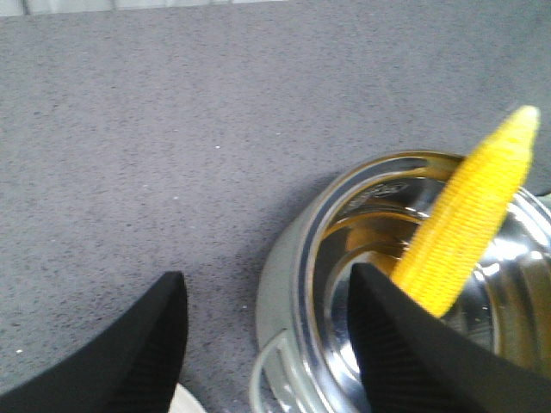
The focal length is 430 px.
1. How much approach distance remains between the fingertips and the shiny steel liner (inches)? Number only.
9.9
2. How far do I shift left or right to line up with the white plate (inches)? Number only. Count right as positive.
-2.4
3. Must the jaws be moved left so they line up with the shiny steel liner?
no
